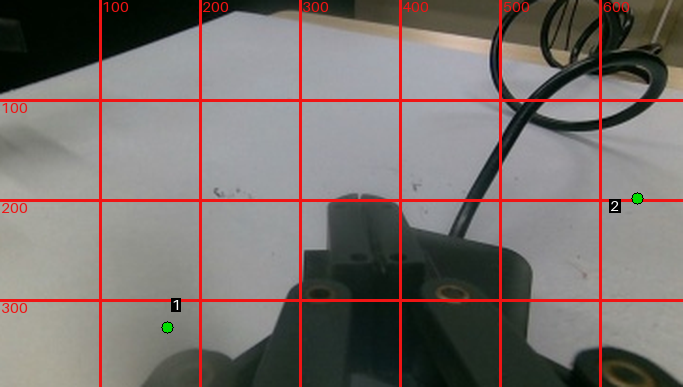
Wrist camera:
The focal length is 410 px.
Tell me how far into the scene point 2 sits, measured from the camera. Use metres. 0.235 m
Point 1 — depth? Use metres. 0.188 m
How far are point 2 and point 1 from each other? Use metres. 0.260 m
